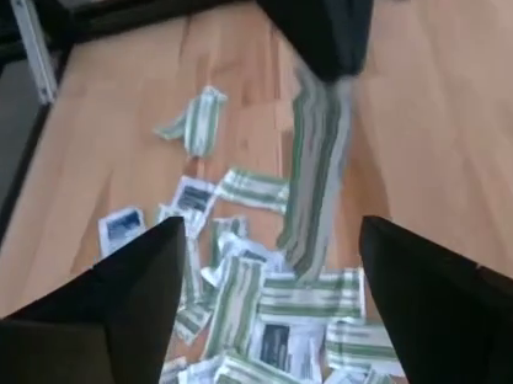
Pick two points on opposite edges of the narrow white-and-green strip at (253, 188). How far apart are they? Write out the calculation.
Real size: about 3.3 cm
Edges: (249, 206), (257, 174)
Apparent size = sqrt((257 - 249)^2 + (206 - 174)^2) = 33 px
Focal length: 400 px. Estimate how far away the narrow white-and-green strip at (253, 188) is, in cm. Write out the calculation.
Distance = focal length * real size / apparent size = 400 * 3.3 / 33 = 40.0 cm
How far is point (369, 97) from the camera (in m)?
0.388
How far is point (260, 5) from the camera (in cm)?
13.7
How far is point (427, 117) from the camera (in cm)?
35.7
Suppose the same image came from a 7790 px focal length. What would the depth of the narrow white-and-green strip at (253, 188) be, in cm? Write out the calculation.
Distance = focal length * real size / apparent size = 7790 * 3.3 / 33 = 779.0 cm
